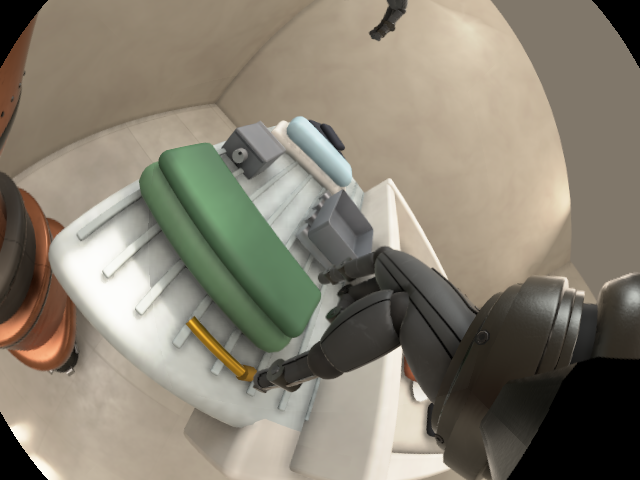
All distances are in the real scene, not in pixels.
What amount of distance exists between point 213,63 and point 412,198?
1.941 m

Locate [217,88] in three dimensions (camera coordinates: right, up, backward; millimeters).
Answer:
(-895, 1323, -1443)

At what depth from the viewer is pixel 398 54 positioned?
1.122 m

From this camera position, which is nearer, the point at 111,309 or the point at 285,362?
the point at 285,362

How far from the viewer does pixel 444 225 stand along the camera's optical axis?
5.924 feet

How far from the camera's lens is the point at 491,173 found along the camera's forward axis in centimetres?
140.4

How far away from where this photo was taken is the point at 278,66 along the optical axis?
1.369m

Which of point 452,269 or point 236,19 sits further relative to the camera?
point 452,269

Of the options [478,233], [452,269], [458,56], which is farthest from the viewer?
[452,269]

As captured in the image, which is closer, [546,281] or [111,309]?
[546,281]

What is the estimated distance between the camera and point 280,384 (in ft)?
0.298

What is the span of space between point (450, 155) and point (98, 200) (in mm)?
2324

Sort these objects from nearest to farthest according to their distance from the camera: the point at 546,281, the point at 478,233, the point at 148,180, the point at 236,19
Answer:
the point at 546,281
the point at 148,180
the point at 236,19
the point at 478,233

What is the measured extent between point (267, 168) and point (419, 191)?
159.2 cm

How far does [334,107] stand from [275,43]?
777mm

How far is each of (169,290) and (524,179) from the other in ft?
7.779

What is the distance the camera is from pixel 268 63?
4.472 ft

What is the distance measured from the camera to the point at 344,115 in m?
1.514

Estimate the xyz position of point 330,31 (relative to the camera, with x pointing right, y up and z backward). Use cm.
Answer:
(8.0, 157.9, -112.1)

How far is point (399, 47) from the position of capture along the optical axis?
108.5 cm

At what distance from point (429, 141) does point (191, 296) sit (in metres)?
1.795

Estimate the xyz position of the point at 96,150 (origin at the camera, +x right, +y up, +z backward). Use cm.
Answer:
(-124.0, 49.7, -67.9)

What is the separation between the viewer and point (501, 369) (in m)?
0.027
